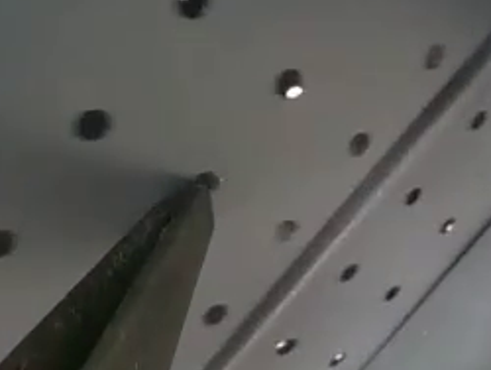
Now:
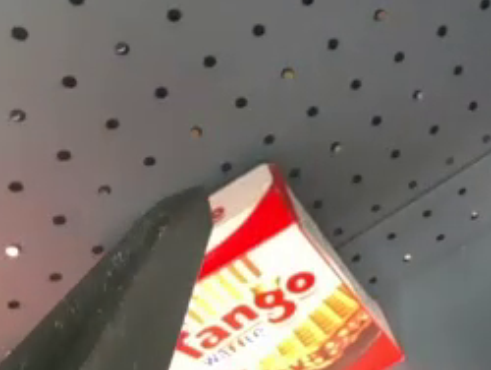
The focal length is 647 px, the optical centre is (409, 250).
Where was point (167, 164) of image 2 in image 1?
out of view
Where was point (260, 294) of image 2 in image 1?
out of view
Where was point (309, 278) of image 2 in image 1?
out of view
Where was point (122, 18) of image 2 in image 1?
out of view
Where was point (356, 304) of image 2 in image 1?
out of view
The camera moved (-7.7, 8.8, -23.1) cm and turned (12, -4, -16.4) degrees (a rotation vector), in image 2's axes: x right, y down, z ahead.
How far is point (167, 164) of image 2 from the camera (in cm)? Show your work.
Same point in image 1: out of view, so can't triangulate
Estimated depth ≈ 30.4 cm
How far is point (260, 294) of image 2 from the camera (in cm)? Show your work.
Same point in image 1: out of view, so can't triangulate
Estimated depth ≈ 30.0 cm
